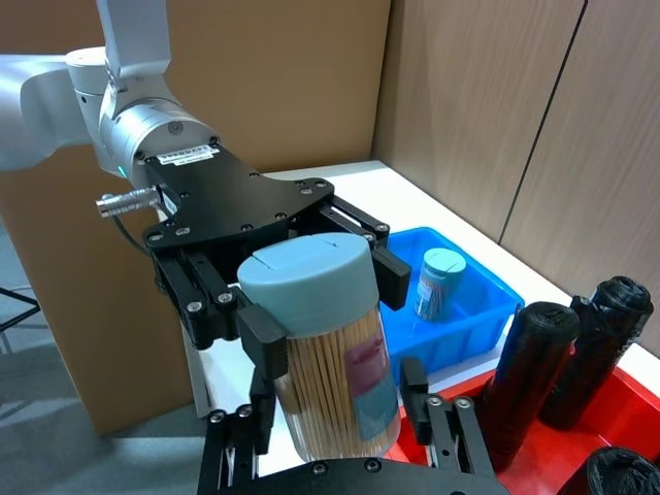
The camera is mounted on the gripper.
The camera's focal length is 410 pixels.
Operator: Could you figure out which of the spot at pixel (x=414, y=30) and the spot at pixel (x=556, y=67) is farther away? Use a full sentence.
Robot: As for the spot at pixel (x=414, y=30) and the spot at pixel (x=556, y=67), the farther away is the spot at pixel (x=414, y=30).
Operator: how much farther is the spot at pixel (x=411, y=120) compared to the spot at pixel (x=559, y=71)
Use a full sentence.
Robot: Depth-wise, the spot at pixel (x=411, y=120) exceeds the spot at pixel (x=559, y=71) by 10.8 in.
Operator: I need the actual distance from the spot at pixel (x=411, y=120) to the spot at pixel (x=559, y=71), not the on-screen one. Use a full sentence.
Robot: A string stretched from the spot at pixel (x=411, y=120) to the spot at pixel (x=559, y=71) would measure 12.0 in.
Operator: i need the depth for the spot at pixel (x=474, y=432)
Use a full sentence.
Robot: The spot at pixel (x=474, y=432) is at a depth of 5.0 in.
